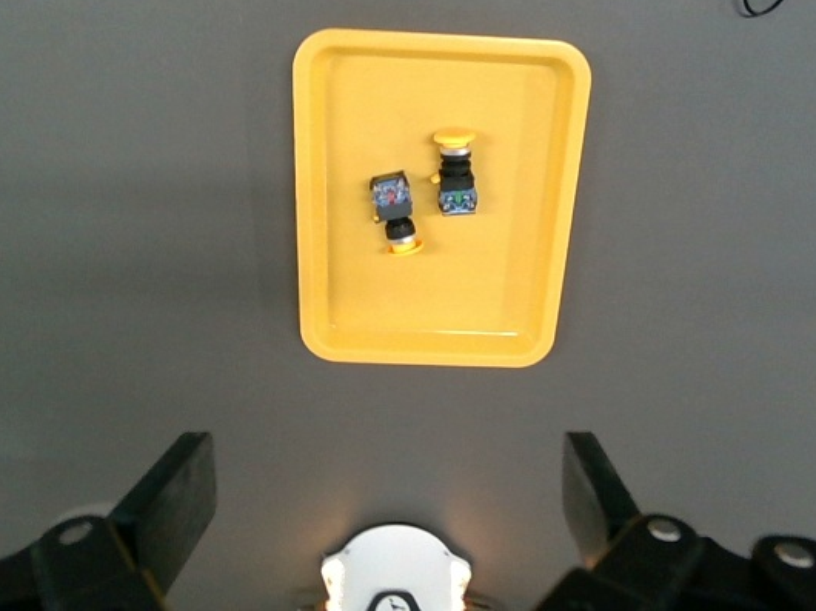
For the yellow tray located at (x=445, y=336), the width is 26.6cm.
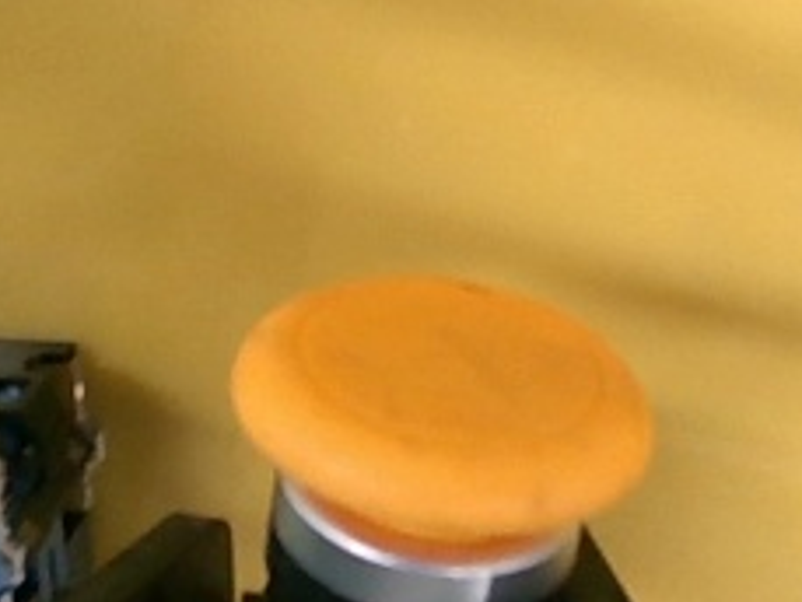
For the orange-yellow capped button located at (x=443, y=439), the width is 3.8cm.
